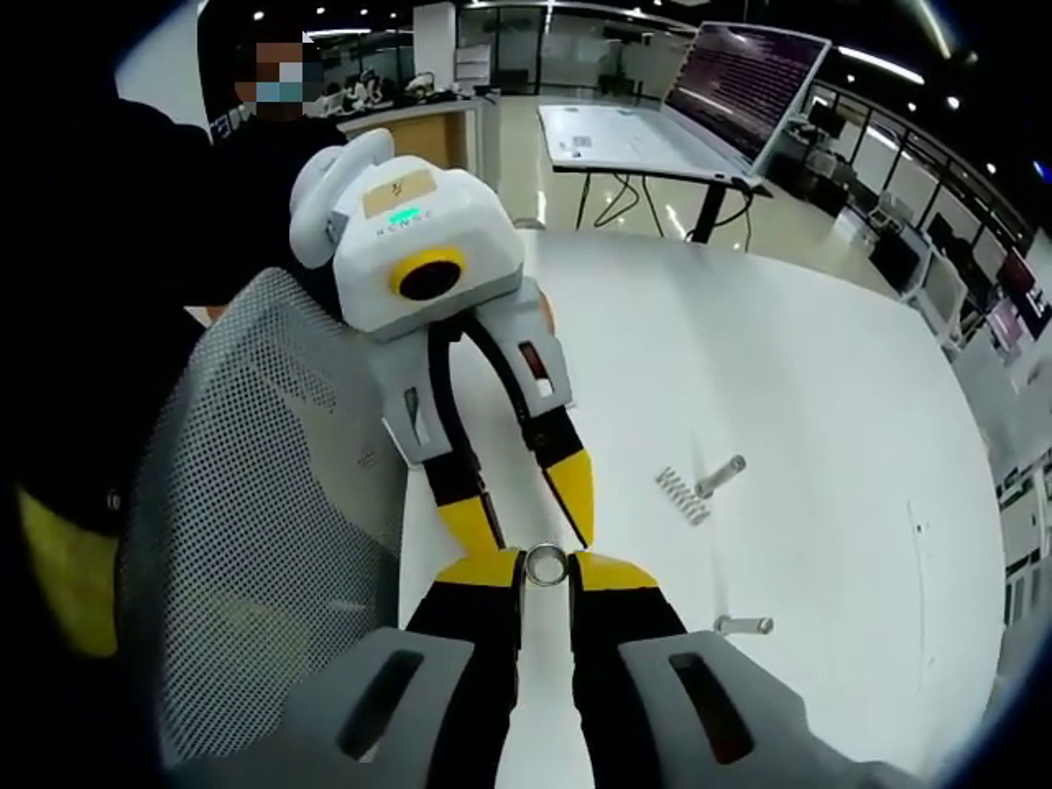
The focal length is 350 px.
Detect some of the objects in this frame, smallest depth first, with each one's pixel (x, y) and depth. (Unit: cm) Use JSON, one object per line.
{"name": "silver metal bolt", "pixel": [725, 625], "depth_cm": 18.4}
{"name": "silver metal bolt", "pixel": [707, 487], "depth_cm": 24.2}
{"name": "metal spring", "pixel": [694, 510], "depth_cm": 24.4}
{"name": "white desk", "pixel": [589, 140], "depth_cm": 34.2}
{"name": "white desk", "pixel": [480, 142], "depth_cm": 158.6}

